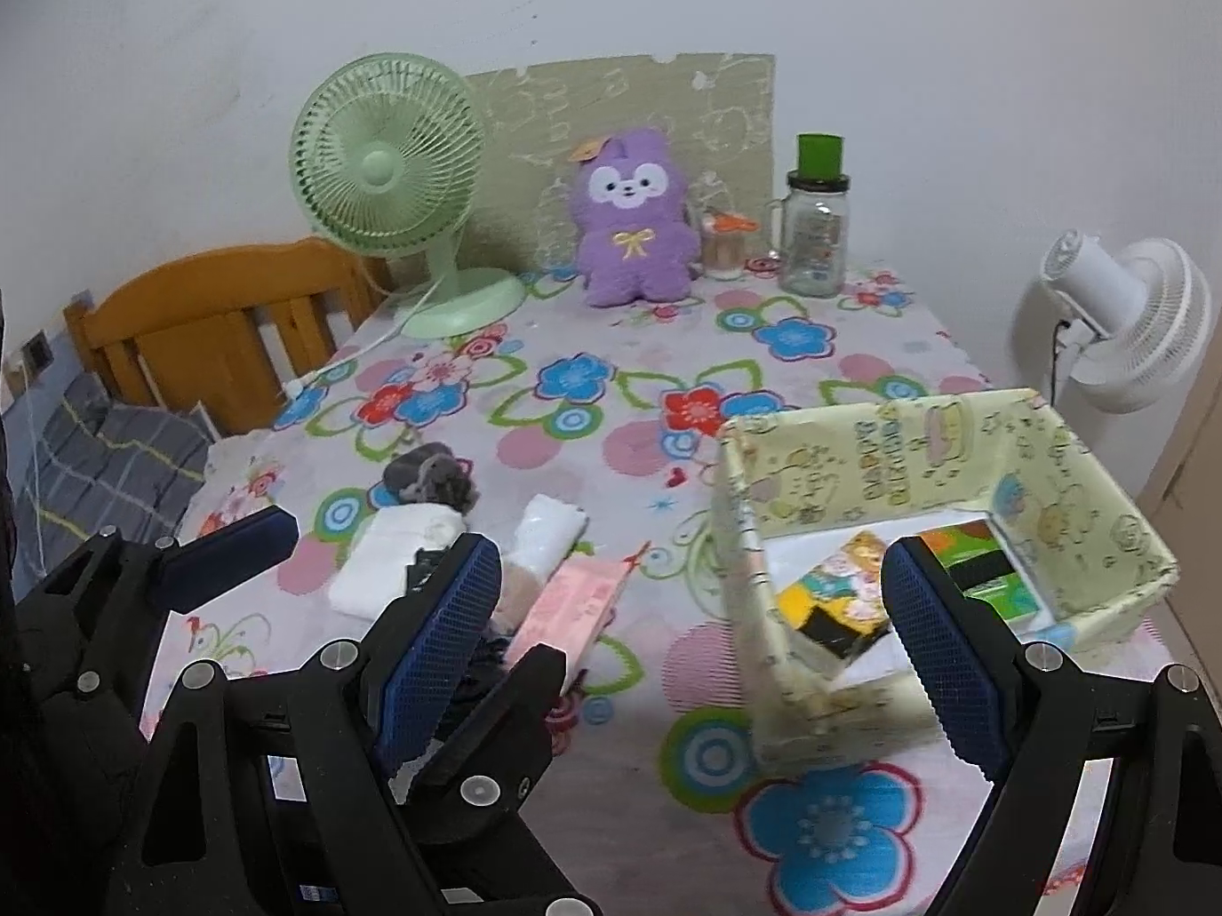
Input: The purple plush — how wide is it in reality, in centimetres? No need to be exact.
Output: 12cm
Input: Work out how far the yellow patterned box at (805, 470) is from the camera's viewpoint. I need it in centimetres. No need to be exact.
Output: 28cm
Input: In this picture, how far from the camera is the pink packet, in centimetres? No need to be exact.
Output: 28cm
